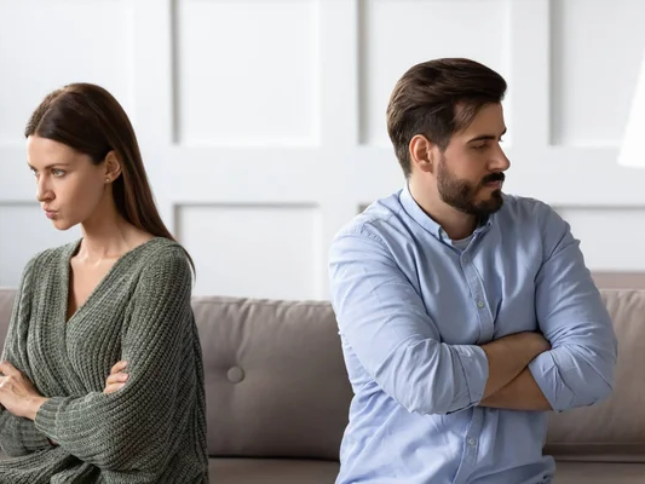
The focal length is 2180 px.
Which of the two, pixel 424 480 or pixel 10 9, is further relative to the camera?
pixel 10 9

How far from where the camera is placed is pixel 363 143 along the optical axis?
20.5ft

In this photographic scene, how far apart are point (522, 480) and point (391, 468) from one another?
0.21 metres

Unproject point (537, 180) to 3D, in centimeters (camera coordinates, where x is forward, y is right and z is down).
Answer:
(608, 60, -17)

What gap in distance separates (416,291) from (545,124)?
2657 millimetres

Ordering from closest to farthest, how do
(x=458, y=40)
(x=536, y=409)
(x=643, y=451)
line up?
(x=536, y=409), (x=643, y=451), (x=458, y=40)

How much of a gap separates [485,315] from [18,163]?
3.20 metres

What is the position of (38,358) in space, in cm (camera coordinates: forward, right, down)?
(386, -50, 21)

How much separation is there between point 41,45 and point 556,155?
5.15ft

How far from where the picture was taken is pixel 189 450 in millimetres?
3865

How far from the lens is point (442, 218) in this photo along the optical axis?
361 centimetres

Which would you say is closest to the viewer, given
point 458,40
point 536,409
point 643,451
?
point 536,409

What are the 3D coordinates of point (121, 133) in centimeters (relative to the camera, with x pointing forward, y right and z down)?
(381, -35, -19)

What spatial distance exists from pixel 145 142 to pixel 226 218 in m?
0.33

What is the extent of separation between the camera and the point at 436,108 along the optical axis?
3489 mm

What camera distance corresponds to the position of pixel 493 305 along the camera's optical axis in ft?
11.5

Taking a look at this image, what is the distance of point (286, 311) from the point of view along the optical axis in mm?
4445

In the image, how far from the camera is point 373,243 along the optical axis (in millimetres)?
3529

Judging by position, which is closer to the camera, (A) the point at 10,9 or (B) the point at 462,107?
(B) the point at 462,107

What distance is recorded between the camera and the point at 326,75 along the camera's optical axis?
622 centimetres

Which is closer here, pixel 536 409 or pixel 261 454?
pixel 536 409

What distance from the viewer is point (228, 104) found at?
20.8 ft

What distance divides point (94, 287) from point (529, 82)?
249cm
